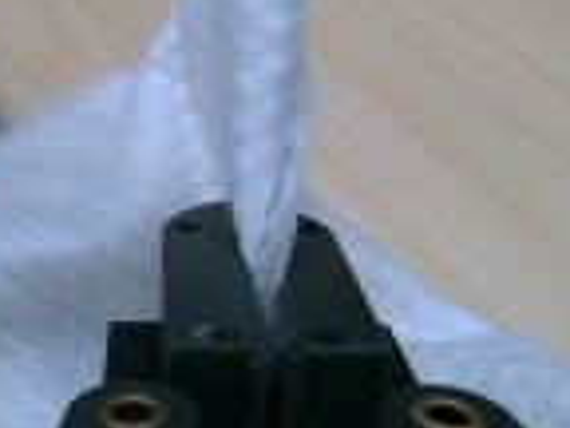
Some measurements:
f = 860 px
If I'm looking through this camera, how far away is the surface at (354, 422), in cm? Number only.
7.3
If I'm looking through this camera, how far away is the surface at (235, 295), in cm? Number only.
8.1
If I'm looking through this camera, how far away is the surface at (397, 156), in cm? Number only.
24.4
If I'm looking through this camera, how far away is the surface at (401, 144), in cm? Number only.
24.7
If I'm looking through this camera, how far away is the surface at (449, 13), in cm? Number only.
29.4
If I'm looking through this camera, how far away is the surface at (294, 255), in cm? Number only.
9.2
